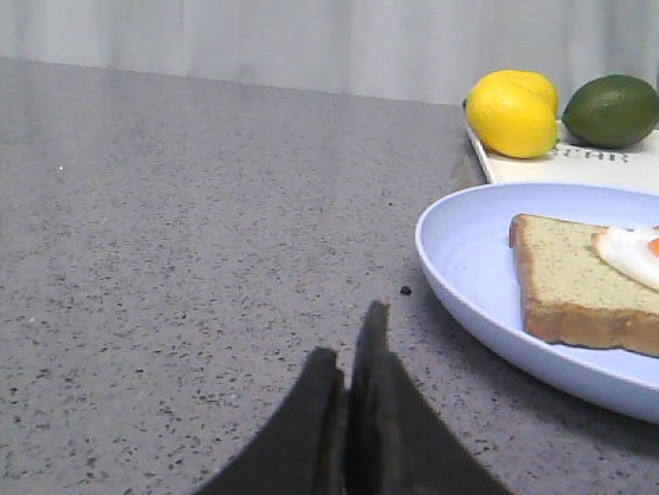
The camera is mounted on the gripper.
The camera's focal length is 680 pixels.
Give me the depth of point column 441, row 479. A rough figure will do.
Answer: 0.08 meters
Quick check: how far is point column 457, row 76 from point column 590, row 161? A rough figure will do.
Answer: 0.22 meters
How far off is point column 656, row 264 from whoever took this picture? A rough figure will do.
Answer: 0.31 meters
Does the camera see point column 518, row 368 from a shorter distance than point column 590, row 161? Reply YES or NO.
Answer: YES
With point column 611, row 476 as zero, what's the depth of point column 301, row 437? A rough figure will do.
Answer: -0.14 meters
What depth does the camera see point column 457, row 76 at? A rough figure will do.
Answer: 0.76 meters
